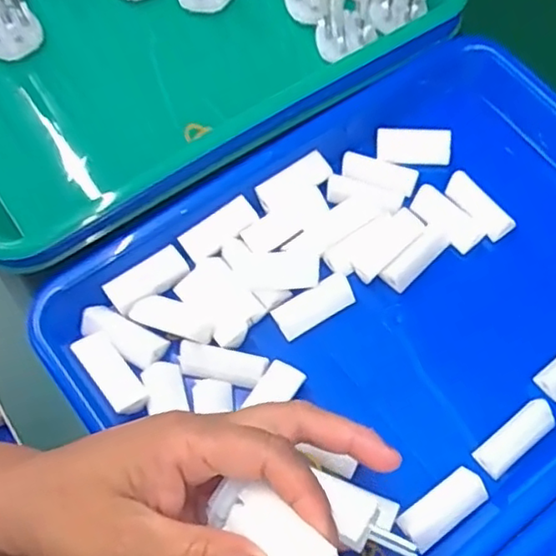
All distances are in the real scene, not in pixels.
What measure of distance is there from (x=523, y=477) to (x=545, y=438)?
0.03 meters

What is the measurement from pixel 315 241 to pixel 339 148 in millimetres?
66

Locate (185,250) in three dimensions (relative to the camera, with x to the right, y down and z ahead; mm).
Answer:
(-51, -15, 364)

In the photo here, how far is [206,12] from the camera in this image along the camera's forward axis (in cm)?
44.8

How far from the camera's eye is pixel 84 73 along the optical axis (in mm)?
457

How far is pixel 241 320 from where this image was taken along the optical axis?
0.34 m

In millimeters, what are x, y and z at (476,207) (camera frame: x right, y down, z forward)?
(118, -42, 360)

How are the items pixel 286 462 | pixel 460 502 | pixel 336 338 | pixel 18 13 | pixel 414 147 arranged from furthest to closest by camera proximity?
pixel 18 13 > pixel 414 147 > pixel 336 338 > pixel 460 502 > pixel 286 462

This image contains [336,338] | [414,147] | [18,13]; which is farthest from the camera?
[18,13]

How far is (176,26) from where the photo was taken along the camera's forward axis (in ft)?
1.48

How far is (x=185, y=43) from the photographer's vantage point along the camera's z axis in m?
0.45

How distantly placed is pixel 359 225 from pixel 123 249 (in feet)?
0.44

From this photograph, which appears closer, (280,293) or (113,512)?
(113,512)

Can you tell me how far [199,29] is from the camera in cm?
45.2

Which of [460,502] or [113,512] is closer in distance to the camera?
[113,512]

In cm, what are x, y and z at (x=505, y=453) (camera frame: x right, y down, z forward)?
(11.7, 9.0, 29.6)

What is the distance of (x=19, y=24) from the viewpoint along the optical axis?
0.43 meters

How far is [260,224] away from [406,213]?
0.08 m

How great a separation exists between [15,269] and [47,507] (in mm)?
165

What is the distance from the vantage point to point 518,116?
0.40 meters

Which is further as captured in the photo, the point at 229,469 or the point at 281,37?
the point at 281,37

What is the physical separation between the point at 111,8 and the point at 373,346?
29.6cm

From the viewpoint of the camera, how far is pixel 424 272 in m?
0.36
